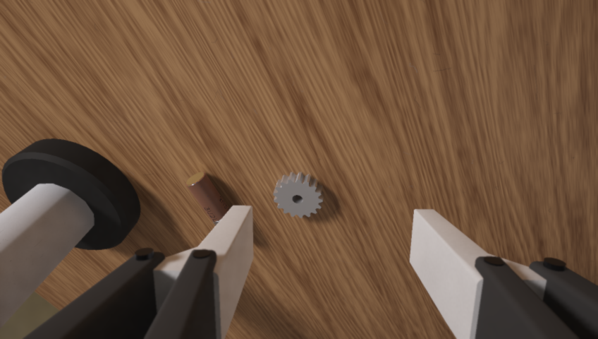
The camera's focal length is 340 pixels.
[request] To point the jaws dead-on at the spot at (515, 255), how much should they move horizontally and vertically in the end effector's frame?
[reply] Move 5.0 inches right and 1.9 inches down.
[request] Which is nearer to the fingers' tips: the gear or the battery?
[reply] It's the gear that's closer.
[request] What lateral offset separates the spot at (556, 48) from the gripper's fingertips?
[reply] About 3.9 inches right, I think.
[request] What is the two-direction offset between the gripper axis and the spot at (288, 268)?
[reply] The move is 1.0 inches left and 3.1 inches down.
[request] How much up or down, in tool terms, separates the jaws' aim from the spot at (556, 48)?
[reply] Moving 3.0 inches up aligns it.
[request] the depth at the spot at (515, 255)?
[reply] I'd say 8.7 inches.
